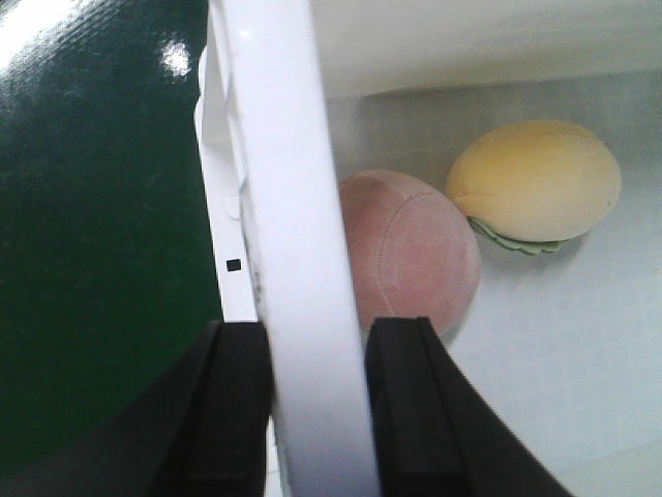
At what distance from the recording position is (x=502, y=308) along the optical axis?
1.072 feet

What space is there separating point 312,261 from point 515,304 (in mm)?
276

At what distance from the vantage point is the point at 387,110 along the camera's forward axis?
12.64 inches

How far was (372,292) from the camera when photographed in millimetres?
230

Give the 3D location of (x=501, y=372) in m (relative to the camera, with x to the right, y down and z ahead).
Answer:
(0.115, 0.092, 0.323)

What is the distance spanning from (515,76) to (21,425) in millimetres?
357

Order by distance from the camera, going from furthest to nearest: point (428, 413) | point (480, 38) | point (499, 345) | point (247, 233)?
point (499, 345)
point (480, 38)
point (247, 233)
point (428, 413)

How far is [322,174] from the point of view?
9.0 centimetres

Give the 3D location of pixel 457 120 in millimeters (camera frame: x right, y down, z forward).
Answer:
(90, -68, 333)

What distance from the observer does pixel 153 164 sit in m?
0.316

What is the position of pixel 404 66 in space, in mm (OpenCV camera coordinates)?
(43, -79, 257)

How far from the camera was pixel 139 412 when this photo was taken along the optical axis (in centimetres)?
7.6

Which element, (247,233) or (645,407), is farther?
(645,407)

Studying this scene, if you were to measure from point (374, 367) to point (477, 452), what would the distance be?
0.026 metres

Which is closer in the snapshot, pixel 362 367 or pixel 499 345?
pixel 362 367

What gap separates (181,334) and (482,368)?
0.612 feet

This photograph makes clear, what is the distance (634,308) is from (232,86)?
355mm

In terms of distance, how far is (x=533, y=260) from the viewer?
335mm

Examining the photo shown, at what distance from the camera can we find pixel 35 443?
288mm

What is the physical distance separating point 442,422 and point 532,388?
0.287 meters

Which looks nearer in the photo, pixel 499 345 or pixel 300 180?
pixel 300 180

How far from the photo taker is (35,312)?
0.298 m

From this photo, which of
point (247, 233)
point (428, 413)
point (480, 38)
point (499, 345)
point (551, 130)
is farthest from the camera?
point (499, 345)
